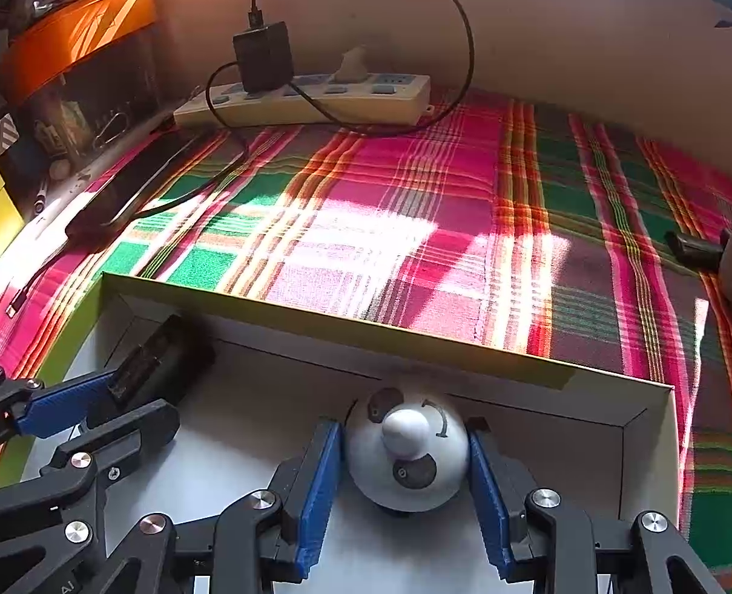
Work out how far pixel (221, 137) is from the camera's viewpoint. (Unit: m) 0.314
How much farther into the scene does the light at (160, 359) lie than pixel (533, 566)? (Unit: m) 0.072
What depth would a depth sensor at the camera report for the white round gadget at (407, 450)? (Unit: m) 0.098
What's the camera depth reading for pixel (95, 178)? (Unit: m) 0.330
